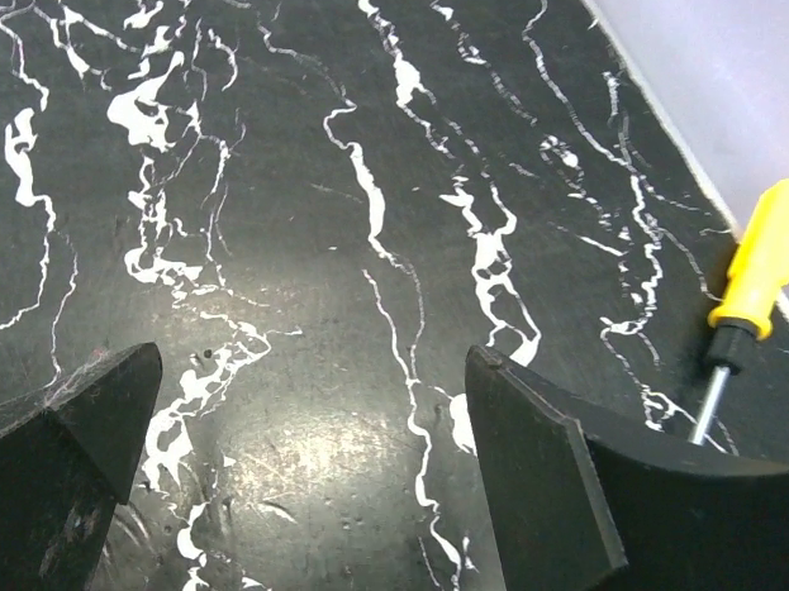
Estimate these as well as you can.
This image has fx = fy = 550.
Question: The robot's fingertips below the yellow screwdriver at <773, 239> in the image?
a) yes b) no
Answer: a

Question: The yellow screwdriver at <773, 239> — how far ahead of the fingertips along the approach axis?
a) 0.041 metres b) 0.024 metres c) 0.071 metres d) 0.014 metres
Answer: c

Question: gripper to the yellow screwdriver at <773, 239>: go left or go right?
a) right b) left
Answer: a

